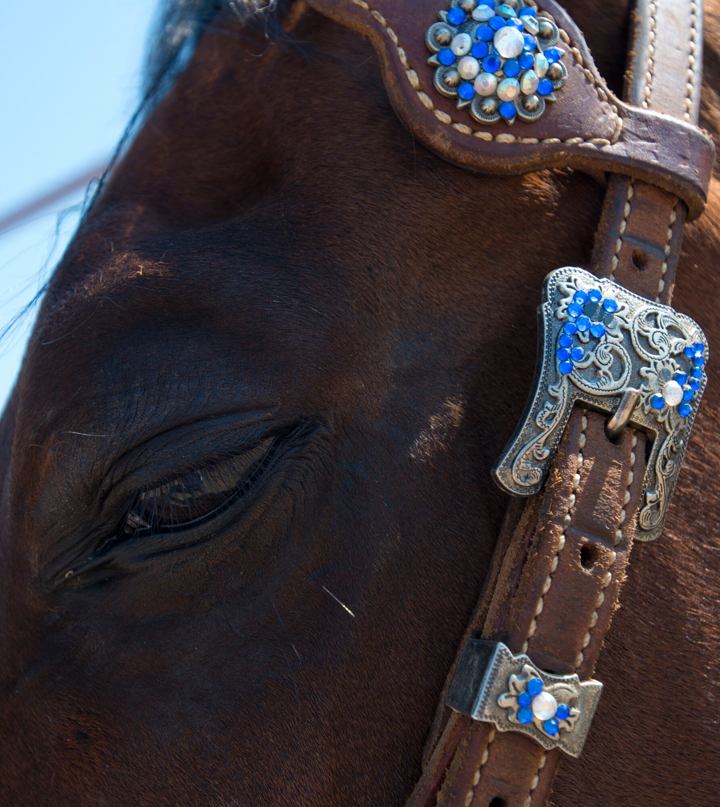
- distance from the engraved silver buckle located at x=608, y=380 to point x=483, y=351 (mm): 30
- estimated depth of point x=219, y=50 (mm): 302
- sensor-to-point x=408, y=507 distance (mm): 239
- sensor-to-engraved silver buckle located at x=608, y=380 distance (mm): 232
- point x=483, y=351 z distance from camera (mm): 247
